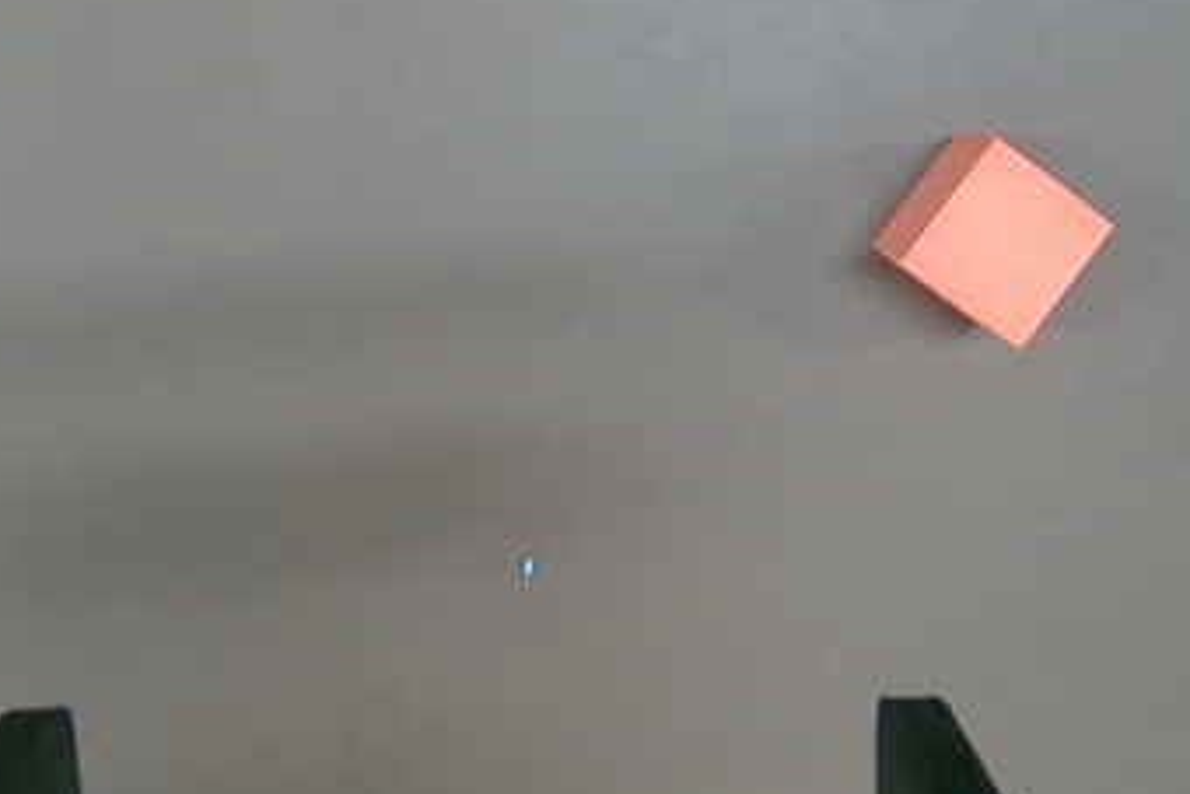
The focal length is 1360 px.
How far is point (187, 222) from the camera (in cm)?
59.6
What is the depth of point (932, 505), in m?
0.599
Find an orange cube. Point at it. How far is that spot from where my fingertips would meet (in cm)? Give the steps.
Where the fingertips would meet: at (479, 725), depth ≈ 16.4 cm
Orange cube: at (992, 229), depth ≈ 52.9 cm
Ahead = object depth − fingertip depth = 52.9 − 16.4 = 36.5 cm
Right of the fingertips ≈ 17.6 cm
Down from the fingertips ≈ -6.1 cm
Total distance = √(ahead² + right² + down²) = √(36.5² + 17.6² + (-6.1)²) = 41.0 cm
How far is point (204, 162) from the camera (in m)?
0.593
